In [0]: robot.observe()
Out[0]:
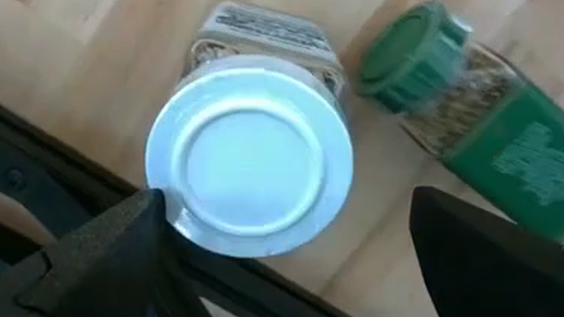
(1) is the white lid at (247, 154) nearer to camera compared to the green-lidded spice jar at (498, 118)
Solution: yes
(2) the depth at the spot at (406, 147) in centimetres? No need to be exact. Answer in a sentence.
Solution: The distance from the camera to the spot at (406, 147) is 23 centimeters.
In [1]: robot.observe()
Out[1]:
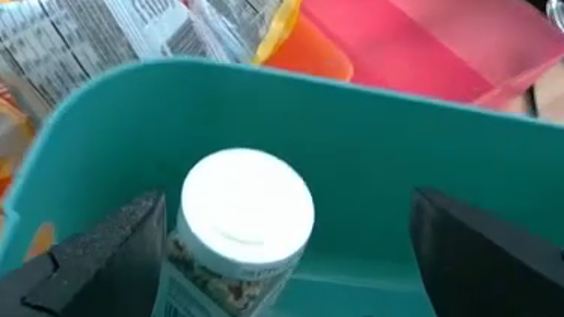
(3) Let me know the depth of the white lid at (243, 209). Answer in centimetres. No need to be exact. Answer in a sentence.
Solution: From where the picture was taken, the white lid at (243, 209) is about 16 centimeters away.
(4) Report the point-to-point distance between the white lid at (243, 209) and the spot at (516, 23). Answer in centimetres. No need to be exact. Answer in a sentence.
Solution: In the real scene, the white lid at (243, 209) and the spot at (516, 23) are separated by 33 centimeters, point to point.
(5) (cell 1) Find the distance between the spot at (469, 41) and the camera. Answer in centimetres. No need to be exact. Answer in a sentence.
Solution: The depth at the spot at (469, 41) is 43 centimeters.
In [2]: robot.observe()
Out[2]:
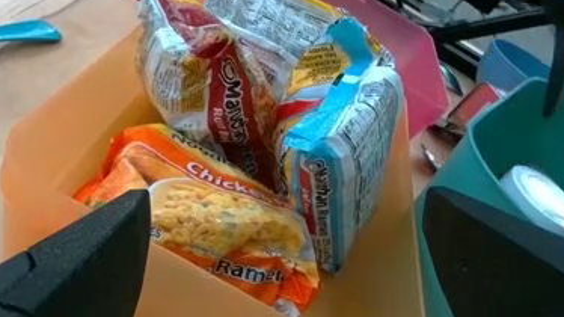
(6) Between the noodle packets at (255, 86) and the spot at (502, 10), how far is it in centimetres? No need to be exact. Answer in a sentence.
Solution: The distance of the spot at (502, 10) from the noodle packets at (255, 86) is about 109 centimeters.
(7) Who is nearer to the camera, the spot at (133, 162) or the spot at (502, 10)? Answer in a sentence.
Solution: Of the spot at (133, 162) and the spot at (502, 10), nearest the camera position is the spot at (133, 162).
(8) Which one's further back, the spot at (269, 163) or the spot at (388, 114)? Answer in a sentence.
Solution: Comparing the spot at (388, 114) and the spot at (269, 163), the more distant object is the spot at (269, 163).
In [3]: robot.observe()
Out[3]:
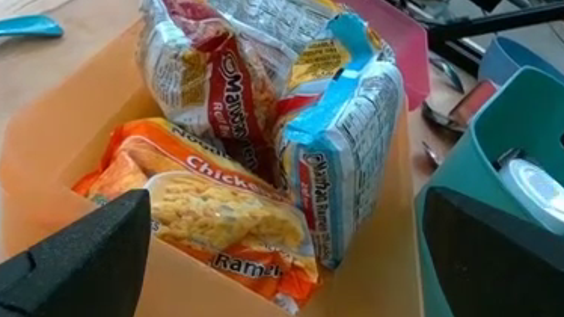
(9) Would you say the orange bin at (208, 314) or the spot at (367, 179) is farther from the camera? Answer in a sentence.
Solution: Depth comparison of the orange bin at (208, 314) and the spot at (367, 179): the farther is the spot at (367, 179).
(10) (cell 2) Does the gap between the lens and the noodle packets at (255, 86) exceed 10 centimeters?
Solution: yes
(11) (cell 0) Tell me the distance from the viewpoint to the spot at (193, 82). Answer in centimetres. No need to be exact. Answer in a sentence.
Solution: The distance between the lens and the spot at (193, 82) is 10 centimeters.
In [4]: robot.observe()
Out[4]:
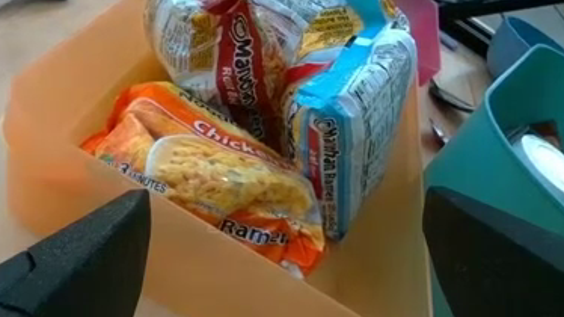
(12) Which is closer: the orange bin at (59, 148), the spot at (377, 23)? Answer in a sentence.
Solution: Looking at the orange bin at (59, 148) and the spot at (377, 23), the camera sits closer to the orange bin at (59, 148).
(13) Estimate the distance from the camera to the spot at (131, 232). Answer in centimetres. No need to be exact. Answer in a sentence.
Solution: From where the picture was taken, the spot at (131, 232) is about 9 centimeters away.
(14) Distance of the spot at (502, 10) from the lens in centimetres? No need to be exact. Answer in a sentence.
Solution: Along the camera's viewing axis, the spot at (502, 10) is 69 centimeters out.
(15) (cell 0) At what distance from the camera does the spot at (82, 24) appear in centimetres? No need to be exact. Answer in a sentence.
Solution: From where the picture was taken, the spot at (82, 24) is about 19 centimeters away.
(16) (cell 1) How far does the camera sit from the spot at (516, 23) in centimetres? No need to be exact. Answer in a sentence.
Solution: The depth of the spot at (516, 23) is 40 centimeters.
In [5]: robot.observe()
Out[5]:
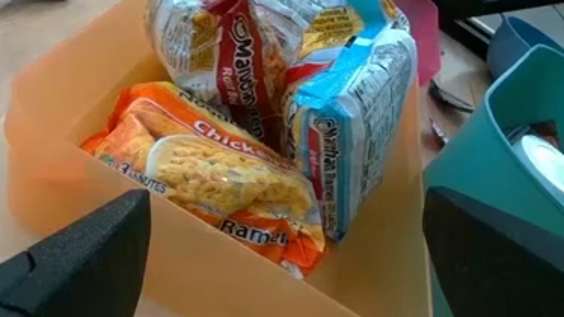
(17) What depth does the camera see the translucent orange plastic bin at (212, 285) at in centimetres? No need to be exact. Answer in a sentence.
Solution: Looking through the camera, the translucent orange plastic bin at (212, 285) is about 20 centimeters away.
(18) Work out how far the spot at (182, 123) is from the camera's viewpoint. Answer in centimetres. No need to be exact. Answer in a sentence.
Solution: Looking through the camera, the spot at (182, 123) is about 23 centimeters away.
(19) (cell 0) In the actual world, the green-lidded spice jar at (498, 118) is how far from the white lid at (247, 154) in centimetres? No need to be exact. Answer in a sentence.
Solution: Measured point to point, the green-lidded spice jar at (498, 118) and the white lid at (247, 154) are 11 centimeters apart.
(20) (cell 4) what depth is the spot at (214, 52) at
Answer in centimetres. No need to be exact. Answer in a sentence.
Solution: The distance from the camera to the spot at (214, 52) is 24 centimeters.
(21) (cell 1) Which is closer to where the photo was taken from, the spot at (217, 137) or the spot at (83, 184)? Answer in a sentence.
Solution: Of the spot at (217, 137) and the spot at (83, 184), nearest the camera position is the spot at (83, 184).
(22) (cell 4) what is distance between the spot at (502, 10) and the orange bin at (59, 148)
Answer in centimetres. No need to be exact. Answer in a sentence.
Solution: A straight line from the spot at (502, 10) to the orange bin at (59, 148) would be 68 centimeters long.
